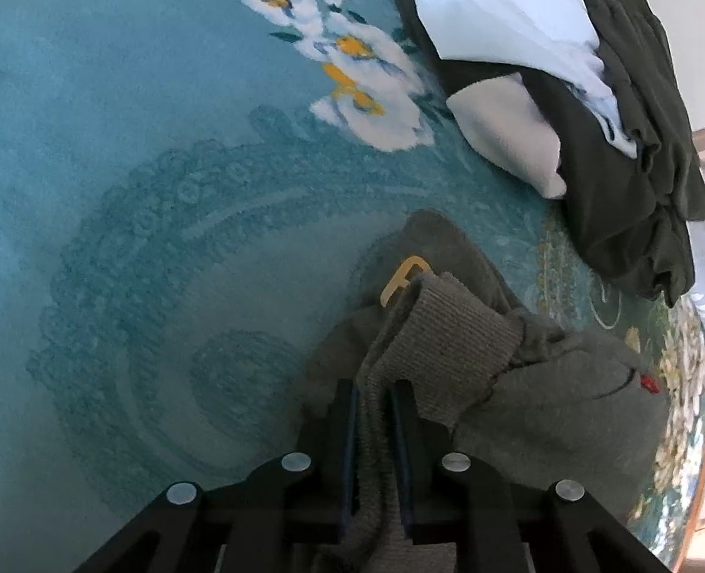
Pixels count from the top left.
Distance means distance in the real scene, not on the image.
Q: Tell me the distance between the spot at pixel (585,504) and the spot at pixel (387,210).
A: 15.2cm.
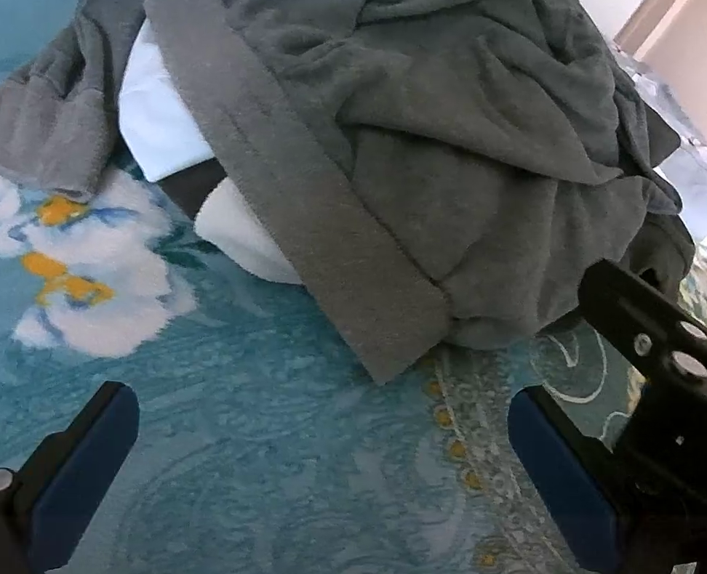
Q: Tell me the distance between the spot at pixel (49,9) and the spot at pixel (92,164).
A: 19.4cm.
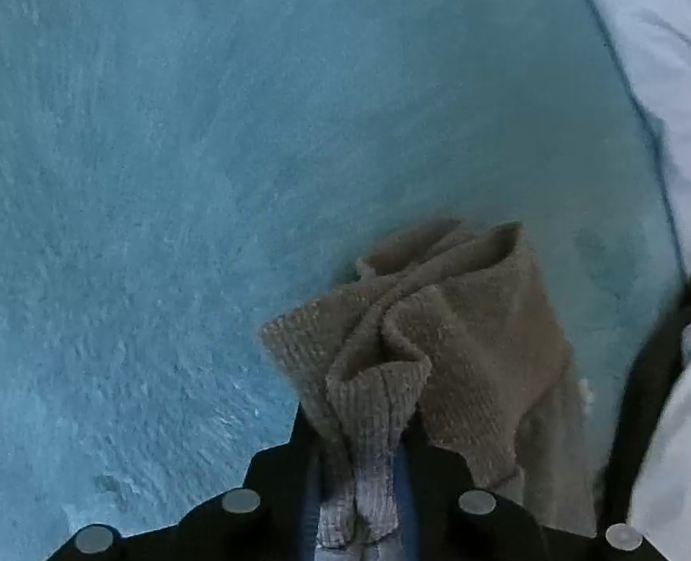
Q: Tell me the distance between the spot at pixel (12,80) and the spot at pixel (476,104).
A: 17.4cm.
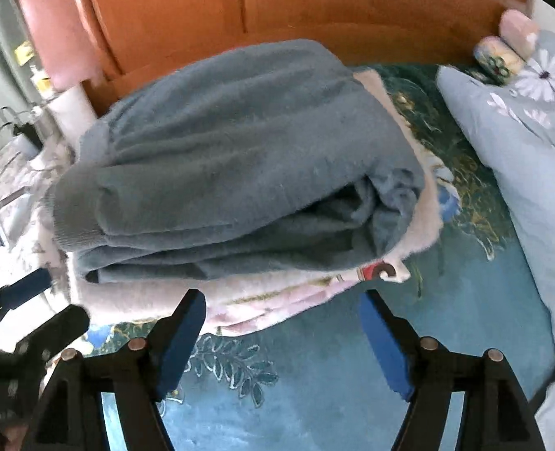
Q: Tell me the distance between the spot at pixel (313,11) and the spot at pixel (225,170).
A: 50.3cm.
